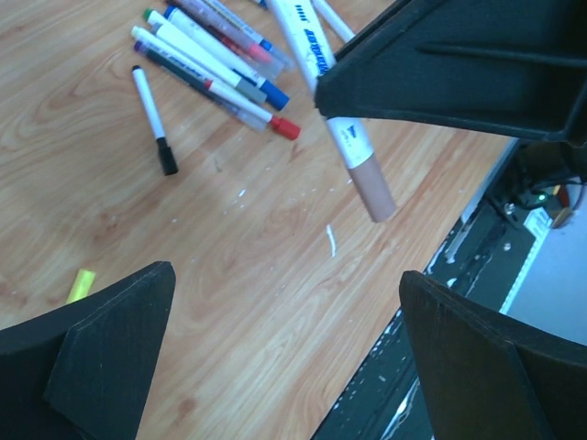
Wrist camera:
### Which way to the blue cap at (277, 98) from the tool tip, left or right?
left

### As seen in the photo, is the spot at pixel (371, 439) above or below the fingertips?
below

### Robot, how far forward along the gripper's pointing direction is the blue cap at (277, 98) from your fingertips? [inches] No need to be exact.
11in

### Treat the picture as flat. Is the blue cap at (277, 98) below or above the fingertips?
above

